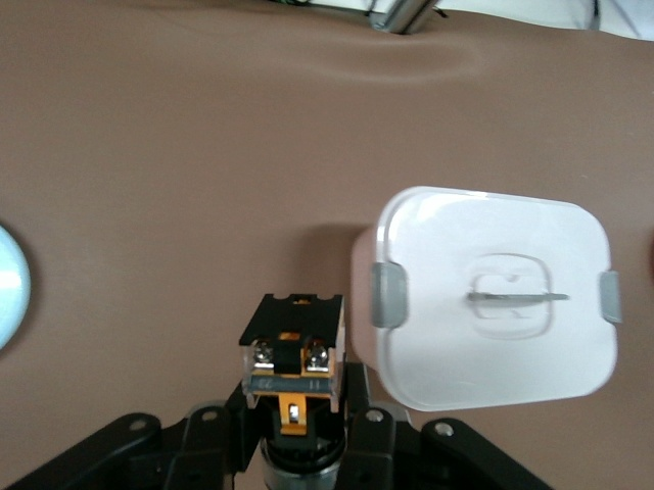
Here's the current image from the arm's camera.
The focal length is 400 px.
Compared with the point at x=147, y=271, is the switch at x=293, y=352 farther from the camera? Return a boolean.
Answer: false
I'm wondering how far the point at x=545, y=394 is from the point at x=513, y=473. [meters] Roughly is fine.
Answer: 0.42 m
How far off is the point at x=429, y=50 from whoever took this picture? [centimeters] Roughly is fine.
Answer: 63 cm
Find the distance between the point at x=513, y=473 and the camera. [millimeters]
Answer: 92 mm
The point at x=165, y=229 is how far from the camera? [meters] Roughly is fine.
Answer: 0.48 m
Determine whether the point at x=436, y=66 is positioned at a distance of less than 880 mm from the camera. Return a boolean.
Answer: true
